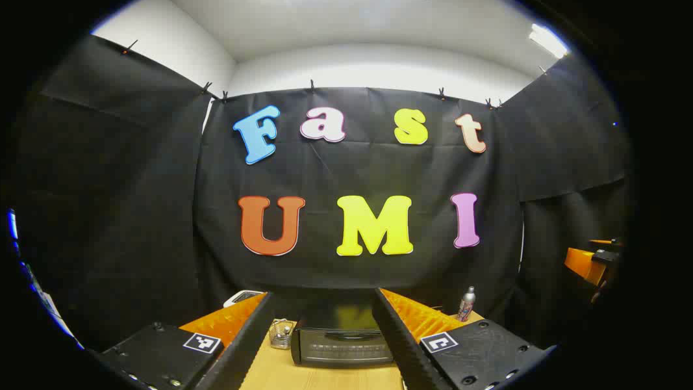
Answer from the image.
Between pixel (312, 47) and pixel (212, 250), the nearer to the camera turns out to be pixel (212, 250).
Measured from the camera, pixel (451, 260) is 784 mm away.
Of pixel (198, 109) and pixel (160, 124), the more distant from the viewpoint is pixel (198, 109).
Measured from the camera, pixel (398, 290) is 759 mm away.
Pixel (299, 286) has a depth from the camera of 763 mm.
